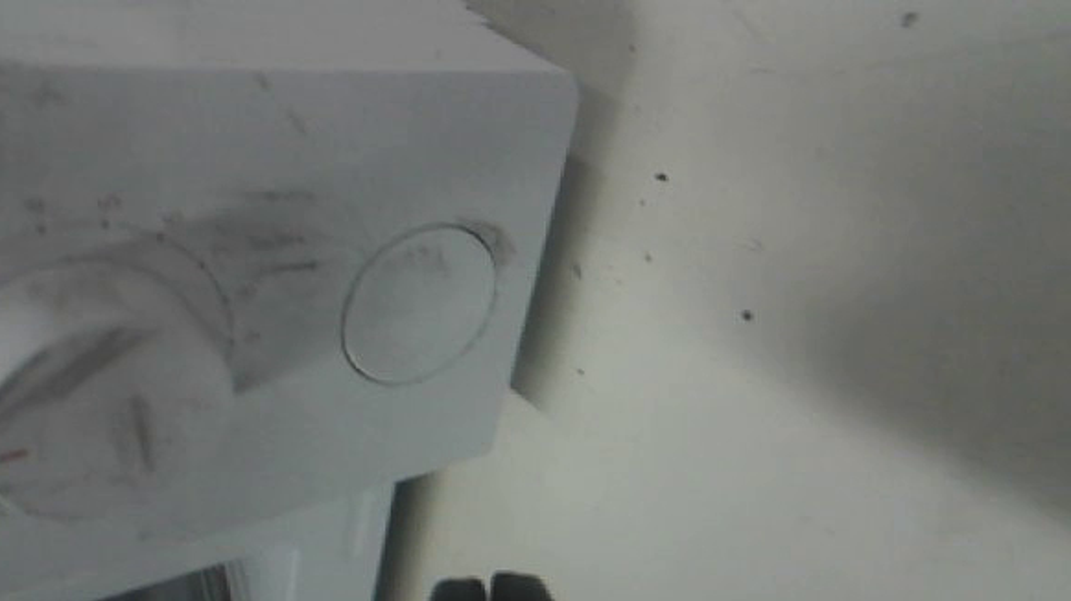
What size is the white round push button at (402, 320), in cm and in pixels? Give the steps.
Real size ≈ 3.4 cm
Endpoints: (356, 367), (481, 242)
Size in pixels = √((481 - 356)² + (367 - 242)²) = 177 px
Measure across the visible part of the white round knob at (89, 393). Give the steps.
Real size ≈ 3.8 cm
Endpoints: (29, 273), (143, 500)
Size in pixels = √((143 - 29)² + (500 - 273)²) = 254 px
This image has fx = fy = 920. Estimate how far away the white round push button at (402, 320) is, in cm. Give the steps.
Depth = focal length · real size / size in pixels = 920 · 3.4 / 177 = 17.7 cm
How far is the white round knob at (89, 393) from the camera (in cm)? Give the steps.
Depth = focal length · real size / size in pixels = 920 · 3.8 / 254 = 13.8 cm
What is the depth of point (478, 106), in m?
0.162
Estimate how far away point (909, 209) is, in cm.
14.5
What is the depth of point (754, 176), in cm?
16.7
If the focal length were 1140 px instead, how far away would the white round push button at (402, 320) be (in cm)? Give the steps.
Depth = focal length · real size / size in pixels = 1140 · 3.4 / 177 = 21.9 cm
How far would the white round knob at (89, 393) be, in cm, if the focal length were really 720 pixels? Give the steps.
Depth = focal length · real size / size in pixels = 720 · 3.8 / 254 = 10.8 cm
